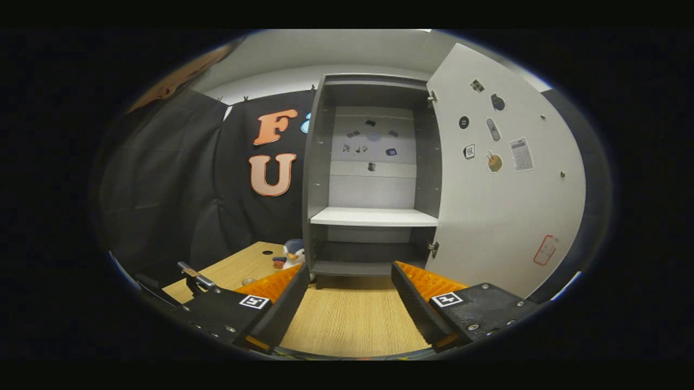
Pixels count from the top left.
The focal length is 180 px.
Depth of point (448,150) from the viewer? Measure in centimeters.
Roughly 38 centimeters from the viewpoint.

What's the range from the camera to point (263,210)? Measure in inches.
Around 37 inches.

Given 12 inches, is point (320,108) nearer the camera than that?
No.

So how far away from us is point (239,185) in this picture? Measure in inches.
Looks like 35 inches.

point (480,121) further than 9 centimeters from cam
Yes.

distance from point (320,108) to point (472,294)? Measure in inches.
Best guess: 22 inches.

